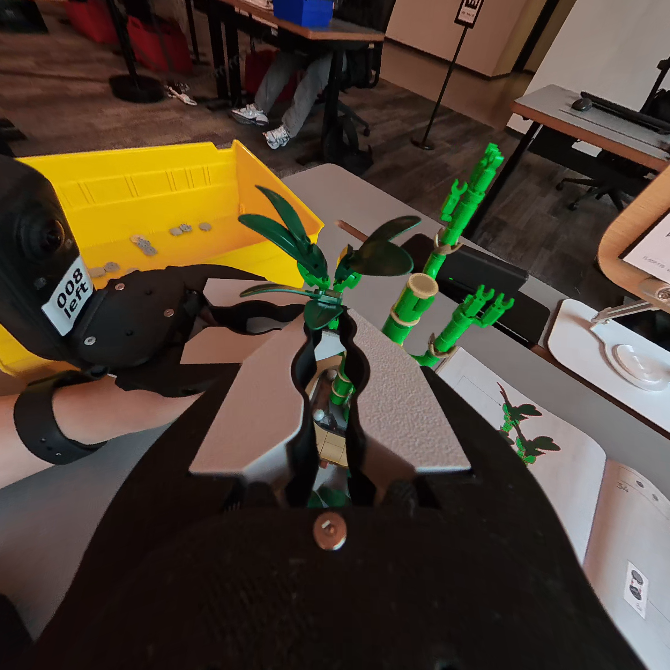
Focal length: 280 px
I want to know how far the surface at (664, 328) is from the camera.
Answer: I'd estimate 1.610 meters.
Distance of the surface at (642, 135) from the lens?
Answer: Approximately 1.163 meters.
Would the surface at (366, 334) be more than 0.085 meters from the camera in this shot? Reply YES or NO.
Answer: YES
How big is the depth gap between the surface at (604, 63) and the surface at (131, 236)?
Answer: Depth difference is 2.400 meters.
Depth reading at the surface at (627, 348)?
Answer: 0.411 meters from the camera.
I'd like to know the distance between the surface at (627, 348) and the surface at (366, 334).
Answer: Roughly 0.513 meters.
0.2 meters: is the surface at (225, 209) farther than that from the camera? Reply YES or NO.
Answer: YES
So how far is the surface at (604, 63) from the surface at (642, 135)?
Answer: 2.836 meters or so.
